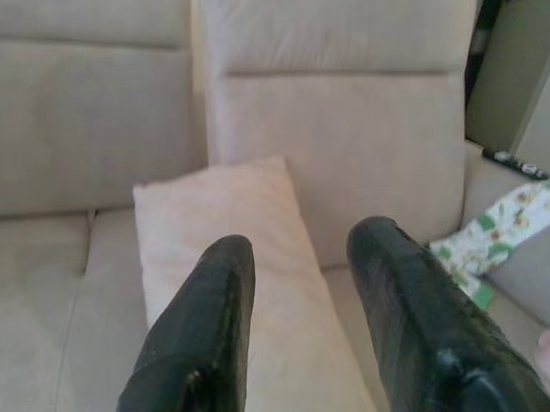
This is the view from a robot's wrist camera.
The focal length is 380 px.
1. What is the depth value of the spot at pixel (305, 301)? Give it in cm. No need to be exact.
49 centimeters.
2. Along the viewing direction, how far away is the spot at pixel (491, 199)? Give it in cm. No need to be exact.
87 centimeters.
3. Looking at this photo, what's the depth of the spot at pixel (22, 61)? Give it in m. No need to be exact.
0.80 meters.
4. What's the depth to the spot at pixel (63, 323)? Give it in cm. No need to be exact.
62 centimeters.
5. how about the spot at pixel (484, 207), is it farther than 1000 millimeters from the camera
No.
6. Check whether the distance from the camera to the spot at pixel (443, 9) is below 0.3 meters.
No.
